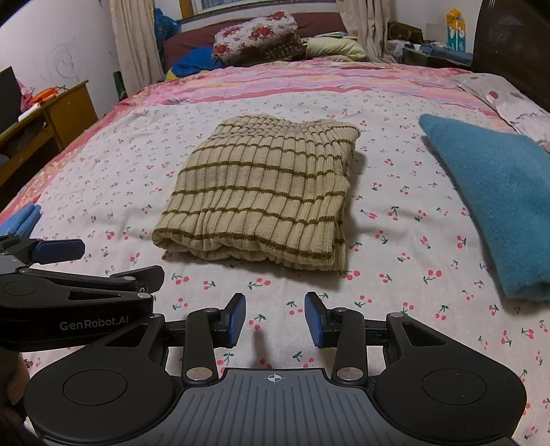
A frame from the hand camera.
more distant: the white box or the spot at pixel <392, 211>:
not found
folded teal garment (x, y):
<495, 202>
